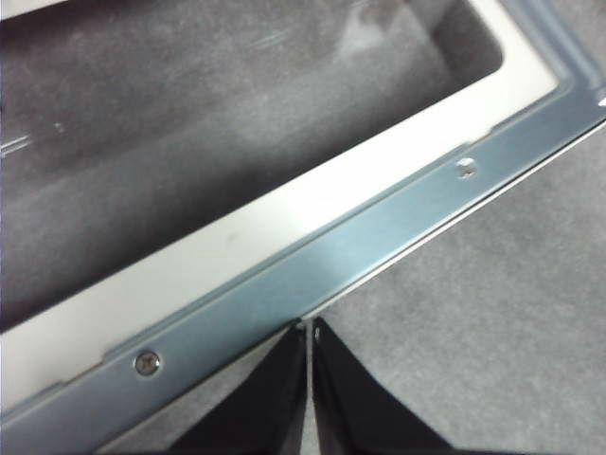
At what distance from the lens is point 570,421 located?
191mm

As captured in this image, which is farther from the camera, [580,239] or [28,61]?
[580,239]

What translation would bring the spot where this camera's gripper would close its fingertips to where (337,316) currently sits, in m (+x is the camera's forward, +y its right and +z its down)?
(0.055, 0.010, 0.007)

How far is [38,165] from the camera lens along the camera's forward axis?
0.548 ft

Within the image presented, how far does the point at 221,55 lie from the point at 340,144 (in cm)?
6.7

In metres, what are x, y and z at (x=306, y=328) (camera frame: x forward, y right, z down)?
(0.117, -0.001, 0.027)

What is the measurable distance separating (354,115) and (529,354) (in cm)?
13.5

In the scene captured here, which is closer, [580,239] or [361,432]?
[361,432]

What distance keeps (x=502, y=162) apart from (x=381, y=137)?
0.05m

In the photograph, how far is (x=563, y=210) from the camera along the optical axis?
21.8 cm

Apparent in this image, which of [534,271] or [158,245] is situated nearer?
[158,245]

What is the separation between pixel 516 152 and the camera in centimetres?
16.5

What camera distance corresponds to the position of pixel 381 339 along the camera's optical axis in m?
0.18

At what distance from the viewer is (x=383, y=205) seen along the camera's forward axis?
0.15 m

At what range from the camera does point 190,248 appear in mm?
132

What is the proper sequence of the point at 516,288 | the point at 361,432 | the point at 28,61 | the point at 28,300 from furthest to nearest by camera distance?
the point at 516,288 > the point at 28,61 > the point at 28,300 > the point at 361,432

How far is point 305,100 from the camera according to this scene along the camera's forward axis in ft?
0.66

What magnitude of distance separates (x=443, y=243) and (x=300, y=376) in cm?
12.2

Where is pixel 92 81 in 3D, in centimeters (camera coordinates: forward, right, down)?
(17.9, -9.0, -6.1)

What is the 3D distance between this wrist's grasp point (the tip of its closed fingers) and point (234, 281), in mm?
29

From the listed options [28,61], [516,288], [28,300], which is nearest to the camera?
[28,300]

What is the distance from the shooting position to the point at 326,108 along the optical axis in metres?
0.20

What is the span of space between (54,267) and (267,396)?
119mm

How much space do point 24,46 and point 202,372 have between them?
154 millimetres

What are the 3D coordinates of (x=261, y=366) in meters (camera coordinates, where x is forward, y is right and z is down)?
(0.092, -0.010, 0.030)

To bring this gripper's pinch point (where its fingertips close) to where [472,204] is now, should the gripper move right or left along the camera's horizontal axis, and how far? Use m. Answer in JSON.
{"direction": "right", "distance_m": 0.058}

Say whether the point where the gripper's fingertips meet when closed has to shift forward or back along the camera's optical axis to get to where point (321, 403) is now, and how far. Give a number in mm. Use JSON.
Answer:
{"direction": "back", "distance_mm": 28}
